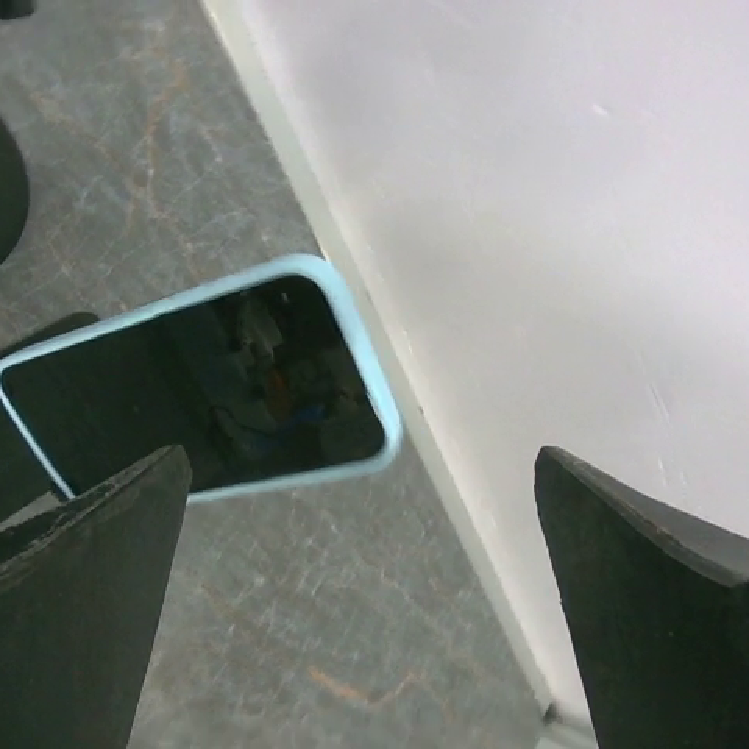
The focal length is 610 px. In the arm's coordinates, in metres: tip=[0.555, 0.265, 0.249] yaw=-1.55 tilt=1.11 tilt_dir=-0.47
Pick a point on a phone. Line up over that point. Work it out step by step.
Phone: pixel (252, 370)
Where the gripper would land: (165, 443)
Error right in the picture: about 0.008 m
Error up in the picture: about 0.026 m
Picture right, in the arm's axes = (cos(yaw), sin(yaw)) = (cos(-1.55), sin(-1.55)) = (0.021, -1.000)
Picture up, in the arm's axes = (-sin(yaw), cos(yaw)) = (1.000, 0.021)
Move = error right * picture right + error up * picture up = 0.008 * (0.021, -1.000) + 0.026 * (1.000, 0.021) = (0.026, -0.007) m
New position = tip + move = (0.555, 0.265) + (0.026, -0.007) = (0.581, 0.258) m
Distance to move = sqrt(0.026^2 + (-0.007)^2) = 0.027 m
Lined up before moving (within 0.02 m)? 0.027 >= 0.02, so no
